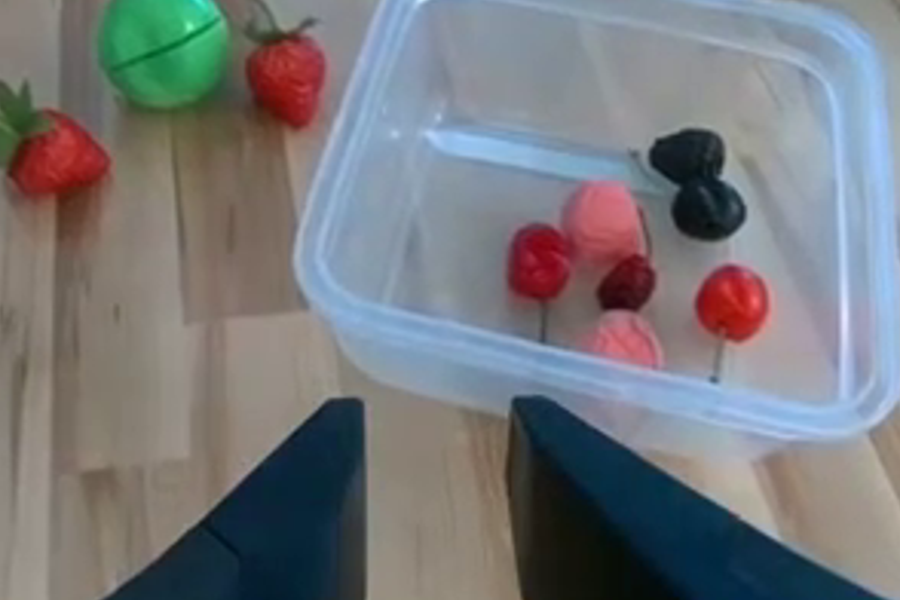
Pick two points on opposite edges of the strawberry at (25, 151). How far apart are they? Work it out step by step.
Real size ≈ 2.9 cm
Edges: (7, 175), (58, 110)
Size in the image = √((58 - 7)² + (175 - 110)²) = 83 px
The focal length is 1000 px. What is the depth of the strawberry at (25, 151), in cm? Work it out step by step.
Depth = focal length × real size / size in the image = 1000 × 2.9 / 83 = 34.9 cm
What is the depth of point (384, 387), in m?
0.33
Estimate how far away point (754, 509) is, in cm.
31.2
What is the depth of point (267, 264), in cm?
35.6
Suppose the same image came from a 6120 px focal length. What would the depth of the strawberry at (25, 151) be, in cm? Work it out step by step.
Depth = focal length × real size / size in the image = 6120 × 2.9 / 83 = 213.8 cm
